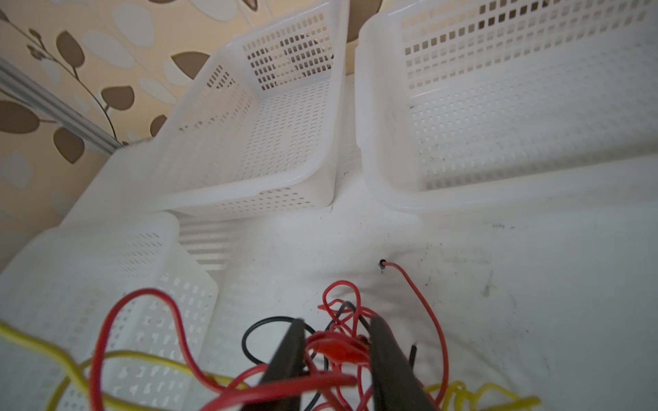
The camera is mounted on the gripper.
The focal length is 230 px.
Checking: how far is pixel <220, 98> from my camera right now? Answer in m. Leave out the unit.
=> 0.404
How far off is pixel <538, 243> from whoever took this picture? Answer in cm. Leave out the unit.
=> 19.5
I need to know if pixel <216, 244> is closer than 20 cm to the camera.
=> no
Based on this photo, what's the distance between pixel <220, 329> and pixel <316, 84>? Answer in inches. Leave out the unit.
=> 15.6
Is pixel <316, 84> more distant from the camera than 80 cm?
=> no
